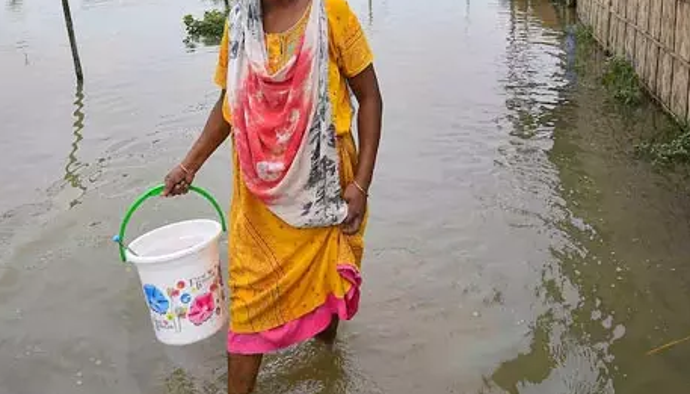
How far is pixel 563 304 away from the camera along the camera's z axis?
348 centimetres

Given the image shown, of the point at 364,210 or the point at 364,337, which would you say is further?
the point at 364,337

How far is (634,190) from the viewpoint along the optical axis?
15.6 ft

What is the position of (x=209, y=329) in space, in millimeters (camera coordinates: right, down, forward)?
(-489, 477, 2750)

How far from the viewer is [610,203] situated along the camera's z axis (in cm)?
460

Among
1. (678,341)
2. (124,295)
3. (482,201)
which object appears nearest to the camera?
(678,341)

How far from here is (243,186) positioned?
2.54m

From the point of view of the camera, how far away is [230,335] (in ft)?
8.65

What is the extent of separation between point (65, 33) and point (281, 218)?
40.6ft

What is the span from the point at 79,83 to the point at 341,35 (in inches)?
282

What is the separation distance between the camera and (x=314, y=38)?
2.33 m

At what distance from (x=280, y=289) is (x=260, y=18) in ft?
2.89

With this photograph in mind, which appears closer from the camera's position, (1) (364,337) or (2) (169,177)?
(2) (169,177)

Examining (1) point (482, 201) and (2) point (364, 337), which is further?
(1) point (482, 201)

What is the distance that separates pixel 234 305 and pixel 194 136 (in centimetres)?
417

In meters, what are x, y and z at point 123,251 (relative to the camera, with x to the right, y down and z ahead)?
(-0.76, 0.19, 2.60)

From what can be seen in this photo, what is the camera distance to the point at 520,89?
7.73m

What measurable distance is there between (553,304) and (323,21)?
1.81 metres

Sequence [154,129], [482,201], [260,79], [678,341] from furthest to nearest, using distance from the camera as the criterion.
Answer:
[154,129]
[482,201]
[678,341]
[260,79]

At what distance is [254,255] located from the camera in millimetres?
2579

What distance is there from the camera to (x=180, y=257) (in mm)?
2513

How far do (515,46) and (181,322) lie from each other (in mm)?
8701

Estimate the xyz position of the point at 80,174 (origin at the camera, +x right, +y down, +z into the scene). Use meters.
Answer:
(-1.96, -0.17, 5.59)
